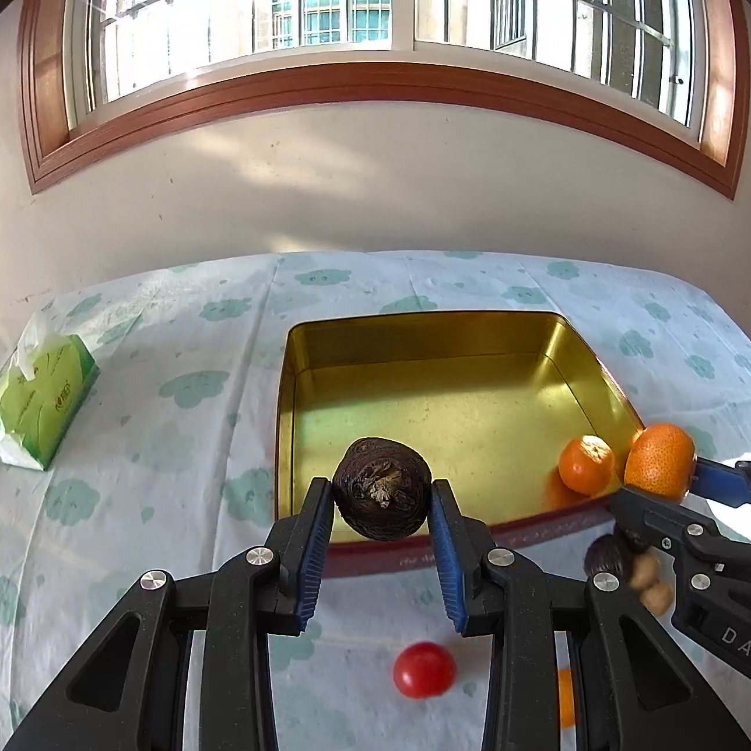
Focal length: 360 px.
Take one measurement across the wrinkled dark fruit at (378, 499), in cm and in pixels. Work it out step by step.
Actual size ~ 3.4 cm
Edges: (369, 538), (394, 441)
Size in the image = sqrt((394 - 369)**2 + (538 - 441)**2) = 100 px
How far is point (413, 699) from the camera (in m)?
0.135
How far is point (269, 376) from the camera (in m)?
0.300
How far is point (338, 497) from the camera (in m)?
0.116
